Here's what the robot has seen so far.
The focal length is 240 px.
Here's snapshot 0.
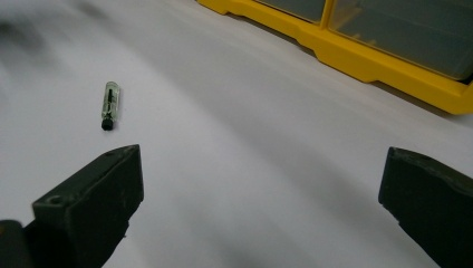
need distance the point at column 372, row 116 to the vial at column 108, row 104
21.5 cm.

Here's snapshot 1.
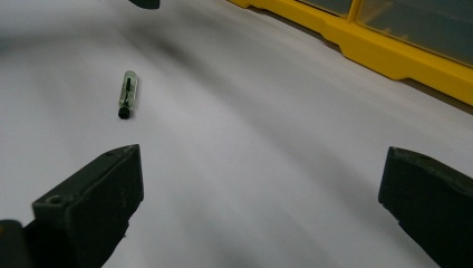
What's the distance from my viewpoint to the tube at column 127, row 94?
20.1 cm.

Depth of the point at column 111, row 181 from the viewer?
6.9 cm.

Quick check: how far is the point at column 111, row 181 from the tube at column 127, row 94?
15.1 cm.

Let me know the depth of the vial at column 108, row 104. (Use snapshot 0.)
20.3 cm.

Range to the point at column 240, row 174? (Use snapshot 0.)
16.3 cm.

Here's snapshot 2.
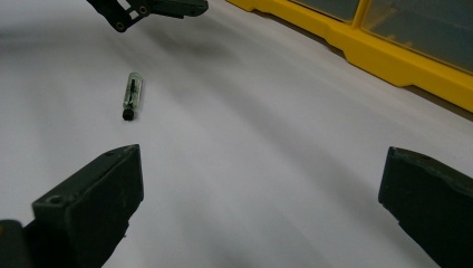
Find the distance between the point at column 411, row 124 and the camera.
17.4 cm.

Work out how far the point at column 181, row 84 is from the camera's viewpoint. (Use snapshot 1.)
21.4 cm.

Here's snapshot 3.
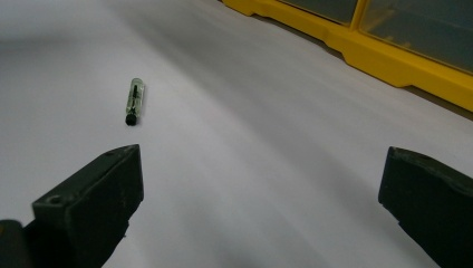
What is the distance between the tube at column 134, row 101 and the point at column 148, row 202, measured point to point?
9.4 cm.

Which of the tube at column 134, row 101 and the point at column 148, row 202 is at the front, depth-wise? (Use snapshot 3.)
The point at column 148, row 202.

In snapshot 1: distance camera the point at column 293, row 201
14.0 cm.

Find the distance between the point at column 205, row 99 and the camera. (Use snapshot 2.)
20.2 cm.

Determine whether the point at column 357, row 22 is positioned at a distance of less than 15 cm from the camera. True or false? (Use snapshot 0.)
False.

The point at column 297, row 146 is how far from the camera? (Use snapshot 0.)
17.4 cm.

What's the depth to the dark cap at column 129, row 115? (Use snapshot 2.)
18.8 cm.

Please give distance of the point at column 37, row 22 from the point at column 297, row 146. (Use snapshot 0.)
37.2 cm.

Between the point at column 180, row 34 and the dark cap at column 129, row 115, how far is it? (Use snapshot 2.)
13.3 cm.

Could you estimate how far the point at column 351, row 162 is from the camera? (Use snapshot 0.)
16.4 cm.

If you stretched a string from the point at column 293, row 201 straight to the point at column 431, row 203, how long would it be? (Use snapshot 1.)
7.8 cm.

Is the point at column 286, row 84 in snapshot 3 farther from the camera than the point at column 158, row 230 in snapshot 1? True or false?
True.

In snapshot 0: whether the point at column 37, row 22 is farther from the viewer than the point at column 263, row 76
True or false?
True.

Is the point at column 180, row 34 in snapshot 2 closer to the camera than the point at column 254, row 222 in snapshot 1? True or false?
False.

